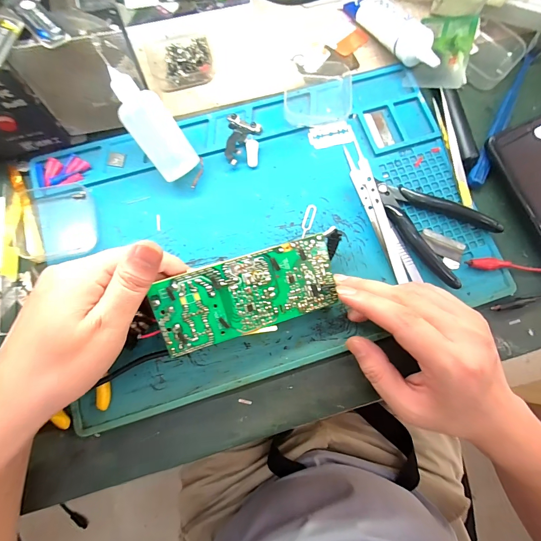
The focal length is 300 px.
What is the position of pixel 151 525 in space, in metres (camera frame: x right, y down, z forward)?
(-0.351, 0.755, 0.858)

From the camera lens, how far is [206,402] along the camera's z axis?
0.779 ft

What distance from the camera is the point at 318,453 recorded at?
0.398 m

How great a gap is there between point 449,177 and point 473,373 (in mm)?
192

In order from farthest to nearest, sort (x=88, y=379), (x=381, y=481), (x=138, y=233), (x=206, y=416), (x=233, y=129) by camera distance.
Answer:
(x=381, y=481) > (x=233, y=129) > (x=138, y=233) > (x=206, y=416) > (x=88, y=379)

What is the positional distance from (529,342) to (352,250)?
6.44 inches

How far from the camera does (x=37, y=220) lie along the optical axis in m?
0.267

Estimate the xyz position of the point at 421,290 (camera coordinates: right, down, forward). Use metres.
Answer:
(0.107, 0.015, 0.217)

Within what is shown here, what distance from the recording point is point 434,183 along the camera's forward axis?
0.290 meters

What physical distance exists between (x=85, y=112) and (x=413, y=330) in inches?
12.56

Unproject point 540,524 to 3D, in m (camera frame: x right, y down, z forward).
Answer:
(0.229, 0.216, 0.251)

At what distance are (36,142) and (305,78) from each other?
26.3cm

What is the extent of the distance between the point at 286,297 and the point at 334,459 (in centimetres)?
29.3

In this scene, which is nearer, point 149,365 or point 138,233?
point 149,365

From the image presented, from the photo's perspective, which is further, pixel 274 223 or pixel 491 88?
pixel 491 88

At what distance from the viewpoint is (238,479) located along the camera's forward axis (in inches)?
15.06

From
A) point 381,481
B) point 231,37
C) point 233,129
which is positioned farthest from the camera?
point 381,481

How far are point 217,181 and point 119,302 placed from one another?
15.3cm

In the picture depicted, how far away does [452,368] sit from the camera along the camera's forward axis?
7.04 inches

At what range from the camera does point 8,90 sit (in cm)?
21.9

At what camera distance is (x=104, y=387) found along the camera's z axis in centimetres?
22.7

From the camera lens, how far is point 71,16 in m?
0.215

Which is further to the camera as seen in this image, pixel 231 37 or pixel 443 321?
pixel 231 37
